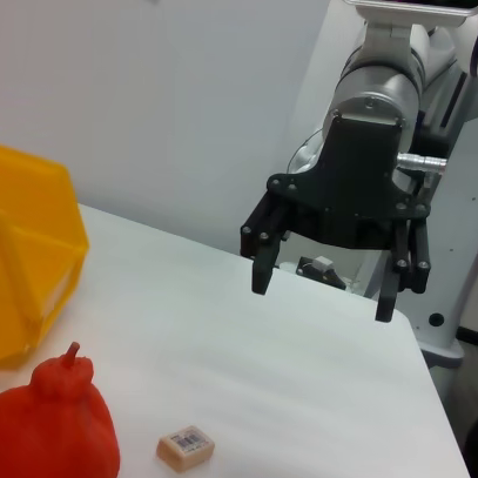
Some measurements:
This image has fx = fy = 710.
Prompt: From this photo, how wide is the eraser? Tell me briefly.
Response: 3.4 centimeters, roughly.

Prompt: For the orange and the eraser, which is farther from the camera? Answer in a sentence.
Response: The more distant is the eraser.

